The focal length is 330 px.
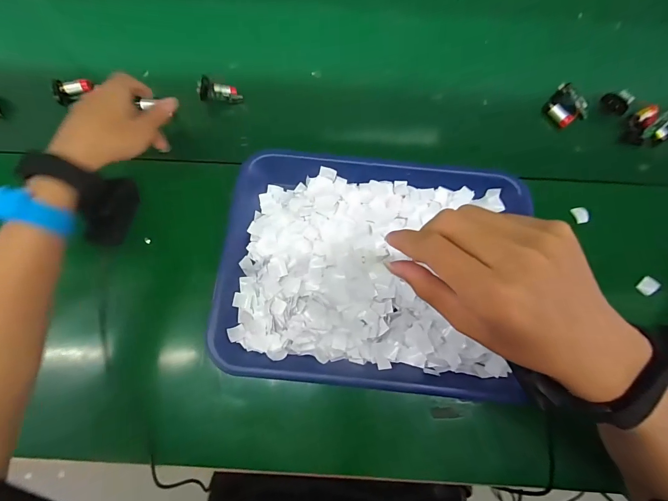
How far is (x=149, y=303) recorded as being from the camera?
0.462 metres

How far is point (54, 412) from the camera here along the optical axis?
0.347m

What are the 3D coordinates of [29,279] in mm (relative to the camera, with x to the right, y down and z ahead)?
(-233, 22, 254)

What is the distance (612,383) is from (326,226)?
0.278 metres

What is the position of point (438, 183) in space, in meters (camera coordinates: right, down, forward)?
(0.124, -0.080, 0.397)

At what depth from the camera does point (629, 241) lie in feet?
1.510

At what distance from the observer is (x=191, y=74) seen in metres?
0.768

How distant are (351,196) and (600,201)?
0.378 metres

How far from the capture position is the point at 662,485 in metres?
0.262

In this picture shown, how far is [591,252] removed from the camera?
51.2 centimetres

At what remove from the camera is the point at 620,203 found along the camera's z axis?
46.1 cm

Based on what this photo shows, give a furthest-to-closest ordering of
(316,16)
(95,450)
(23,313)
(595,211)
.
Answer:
(316,16)
(595,211)
(95,450)
(23,313)

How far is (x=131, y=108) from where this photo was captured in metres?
0.342

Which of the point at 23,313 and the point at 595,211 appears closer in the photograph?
the point at 23,313

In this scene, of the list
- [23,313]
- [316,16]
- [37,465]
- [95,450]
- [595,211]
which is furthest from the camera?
[316,16]

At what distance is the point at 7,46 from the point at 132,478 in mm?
880

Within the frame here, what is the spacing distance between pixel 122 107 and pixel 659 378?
47.3cm

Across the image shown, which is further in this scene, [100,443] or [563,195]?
[563,195]

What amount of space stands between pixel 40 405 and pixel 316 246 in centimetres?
32.6

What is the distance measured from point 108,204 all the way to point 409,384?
0.344 m

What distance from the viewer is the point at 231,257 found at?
1.189ft

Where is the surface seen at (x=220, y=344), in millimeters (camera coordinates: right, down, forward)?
(-115, 95, 337)

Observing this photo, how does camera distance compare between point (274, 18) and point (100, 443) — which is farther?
point (274, 18)
